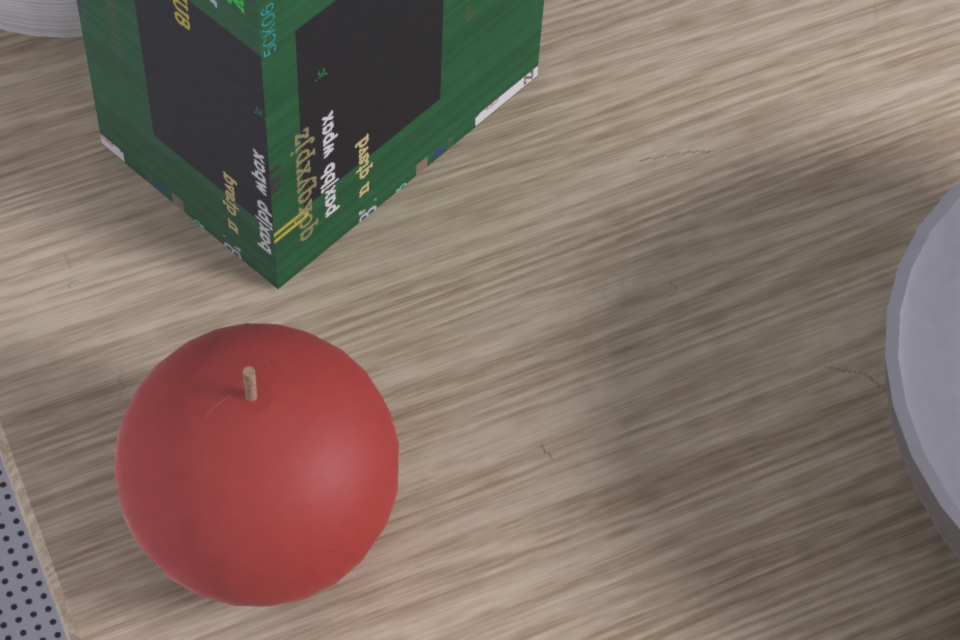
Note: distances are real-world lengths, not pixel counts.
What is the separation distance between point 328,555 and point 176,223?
128mm

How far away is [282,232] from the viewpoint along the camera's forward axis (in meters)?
0.524

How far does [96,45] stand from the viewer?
0.527 m

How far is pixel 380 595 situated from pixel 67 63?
0.599 ft

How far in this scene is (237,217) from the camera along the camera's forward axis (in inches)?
20.91

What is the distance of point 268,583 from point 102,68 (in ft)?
0.488

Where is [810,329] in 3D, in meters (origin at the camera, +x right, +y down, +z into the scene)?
(0.084, 0.002, 0.542)

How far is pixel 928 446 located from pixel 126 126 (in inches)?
8.53

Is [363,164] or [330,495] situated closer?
[330,495]

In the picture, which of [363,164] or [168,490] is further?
[363,164]

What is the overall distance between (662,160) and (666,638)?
0.460ft

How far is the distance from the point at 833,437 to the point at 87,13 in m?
0.211

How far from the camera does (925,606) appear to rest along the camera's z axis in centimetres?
50.0

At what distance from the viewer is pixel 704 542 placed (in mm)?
507

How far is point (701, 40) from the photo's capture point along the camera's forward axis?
594 mm

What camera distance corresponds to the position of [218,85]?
49.1 centimetres

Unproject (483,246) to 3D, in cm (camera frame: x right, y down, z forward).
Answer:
(0.1, -1.9, 55.3)

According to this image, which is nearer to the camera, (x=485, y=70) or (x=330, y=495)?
(x=330, y=495)

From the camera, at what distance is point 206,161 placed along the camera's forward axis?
523mm

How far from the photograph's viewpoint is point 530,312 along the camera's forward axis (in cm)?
54.2

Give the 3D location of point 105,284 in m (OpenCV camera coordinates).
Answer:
(-0.095, -0.009, 0.542)
